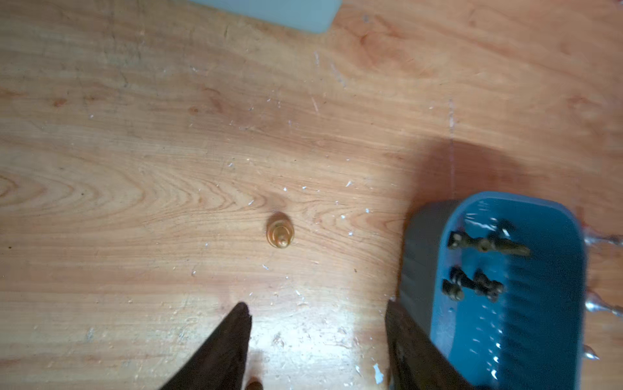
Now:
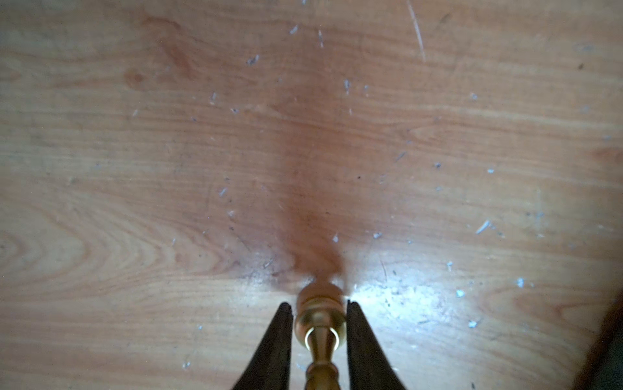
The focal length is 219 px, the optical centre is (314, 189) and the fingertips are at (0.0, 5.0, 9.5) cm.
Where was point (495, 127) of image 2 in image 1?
[347, 142]
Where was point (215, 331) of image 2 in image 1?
[215, 246]
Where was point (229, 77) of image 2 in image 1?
[239, 114]
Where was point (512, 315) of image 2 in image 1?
[366, 227]
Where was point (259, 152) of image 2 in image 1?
[250, 147]
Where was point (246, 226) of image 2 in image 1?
[240, 182]
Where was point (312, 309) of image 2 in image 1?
[273, 222]
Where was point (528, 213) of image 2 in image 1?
[364, 178]
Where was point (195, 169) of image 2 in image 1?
[217, 153]
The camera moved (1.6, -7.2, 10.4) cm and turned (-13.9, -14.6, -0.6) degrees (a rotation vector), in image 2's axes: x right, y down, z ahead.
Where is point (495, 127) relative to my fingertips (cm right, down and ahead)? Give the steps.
In image 1: (347, 142)
Lens distortion: small
Without the rotation = (347, 142) rotated by (13.9, 14.6, 0.6) degrees = (415, 76)
Shift in x = 415 − 495 = -80 px
Pixels from centre = 415 − 314 = 101 px
Depth = (focal length × move right − pixels from centre × move ahead) ÷ shift = (219 × 1.6 − 101 × 10.4) ÷ (-80) = (350.4 − 1050.4) ÷ (-80) = -700 ÷ (-80) = 8.8 cm
Right of the camera ≈ 7.3 cm
Down from the camera ≈ -2.3 cm
Offset = (right, down, depth) − fingertips = (7.3, -2.3, 8.8) − (0.0, 5.0, 9.5) = (7.3, -7.3, -0.7) cm
Would closing now pinch that exact spot? no
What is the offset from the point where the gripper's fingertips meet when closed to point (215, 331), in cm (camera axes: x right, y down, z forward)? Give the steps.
In image 1: (215, 246)
Lens distortion: small
Without the rotation = (215, 246) rotated by (13.9, 14.6, 0.6) degrees = (278, 189)
Shift in y = 189 − 331 = -142 px
Pixels from centre = 189 − 189 = 0 px
Depth = (focal length × move down − pixels from centre × move ahead) ÷ shift = (219 × (-7.2) − 0 × 10.4) ÷ (-142) = (-1576.8 − 0) ÷ (-142) = -1576.8 ÷ (-142) = 11.1 cm
Right of the camera ≈ -5.1 cm
Down from the camera ≈ 6.8 cm
Offset = (right, down, depth) − fingertips = (-5.1, 6.8, 11.1) − (0.0, 5.0, 9.5) = (-5.1, 1.8, 1.6) cm
Would closing now pinch that exact spot? no
